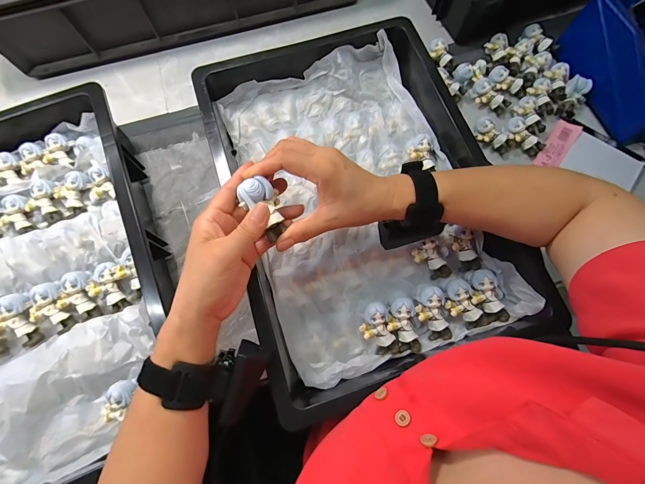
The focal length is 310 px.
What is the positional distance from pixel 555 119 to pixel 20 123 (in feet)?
2.321

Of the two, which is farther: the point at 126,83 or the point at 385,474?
the point at 126,83

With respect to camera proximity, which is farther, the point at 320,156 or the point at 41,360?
the point at 41,360

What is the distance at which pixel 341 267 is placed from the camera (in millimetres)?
381

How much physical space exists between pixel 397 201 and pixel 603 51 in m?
0.348

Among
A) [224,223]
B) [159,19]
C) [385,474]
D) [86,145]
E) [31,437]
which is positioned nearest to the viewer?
[385,474]

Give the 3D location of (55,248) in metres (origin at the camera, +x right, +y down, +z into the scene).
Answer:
(-0.302, 0.007, 0.354)

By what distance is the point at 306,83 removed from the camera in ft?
1.451

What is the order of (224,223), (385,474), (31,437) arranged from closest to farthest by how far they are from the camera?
(385,474)
(224,223)
(31,437)

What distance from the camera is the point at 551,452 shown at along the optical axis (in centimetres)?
17.3

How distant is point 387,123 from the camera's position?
1.440 feet

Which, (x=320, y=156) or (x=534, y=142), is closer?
(x=320, y=156)

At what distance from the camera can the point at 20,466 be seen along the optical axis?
0.317 m

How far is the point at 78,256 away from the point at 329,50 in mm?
401

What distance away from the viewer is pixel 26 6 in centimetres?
39.1

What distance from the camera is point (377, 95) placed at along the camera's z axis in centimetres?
45.0

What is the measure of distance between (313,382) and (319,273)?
0.121 metres

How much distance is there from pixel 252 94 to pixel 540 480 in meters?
0.483

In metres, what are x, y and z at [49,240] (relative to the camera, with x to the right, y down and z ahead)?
(-0.306, -0.001, 0.350)

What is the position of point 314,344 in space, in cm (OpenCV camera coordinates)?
(-0.8, 11.8, 35.7)

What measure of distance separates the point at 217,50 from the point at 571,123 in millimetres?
530

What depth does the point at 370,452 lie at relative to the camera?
9.01 inches

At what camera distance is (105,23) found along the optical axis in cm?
44.5
